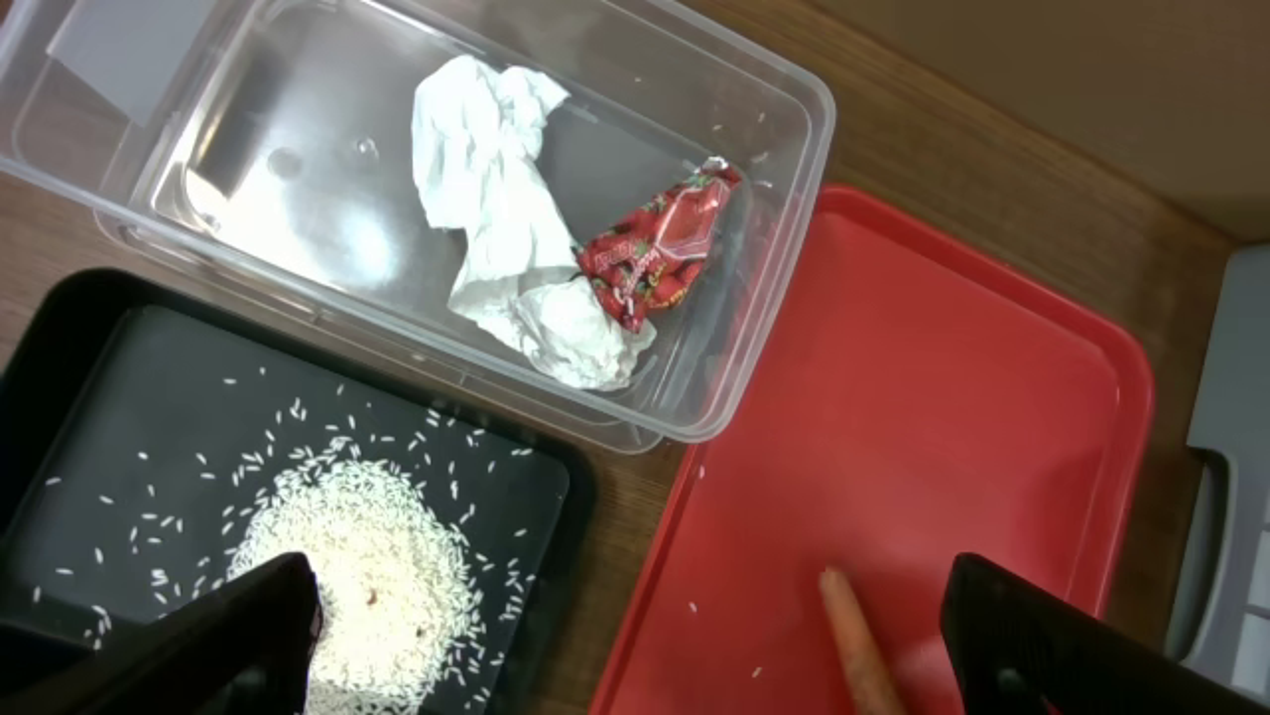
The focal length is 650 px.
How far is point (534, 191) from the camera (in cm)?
33.1
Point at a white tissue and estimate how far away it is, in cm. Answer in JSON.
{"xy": [483, 110], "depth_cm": 33.4}
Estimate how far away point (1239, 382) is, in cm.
44.4
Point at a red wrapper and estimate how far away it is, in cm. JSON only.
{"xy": [641, 261], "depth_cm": 35.4}
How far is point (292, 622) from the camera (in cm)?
8.8
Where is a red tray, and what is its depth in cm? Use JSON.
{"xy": [933, 437], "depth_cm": 41.5}
